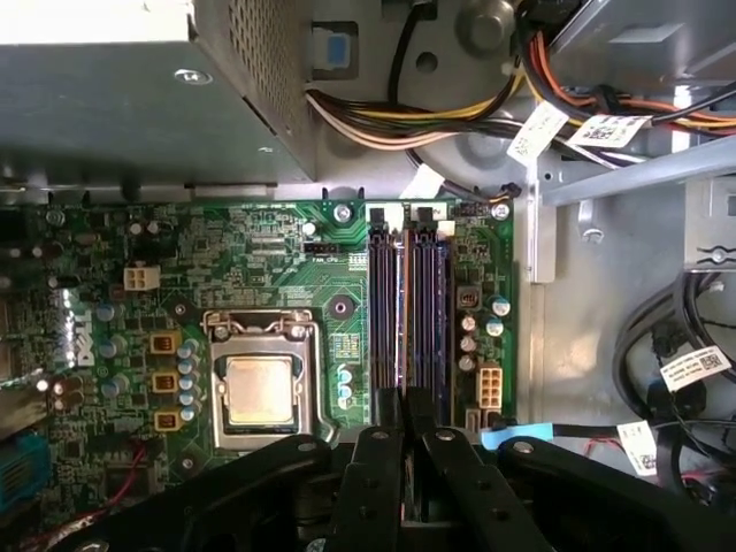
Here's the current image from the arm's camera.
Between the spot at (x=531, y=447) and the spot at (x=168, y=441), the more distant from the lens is the spot at (x=168, y=441).
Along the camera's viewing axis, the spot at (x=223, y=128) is 11.4 centimetres out.
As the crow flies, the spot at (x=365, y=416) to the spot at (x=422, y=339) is 5.0 centimetres.
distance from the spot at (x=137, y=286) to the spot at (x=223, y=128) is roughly 11.8 centimetres
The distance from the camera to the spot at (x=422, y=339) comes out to 19.7 centimetres.
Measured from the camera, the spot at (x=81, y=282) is 21.1 centimetres away.
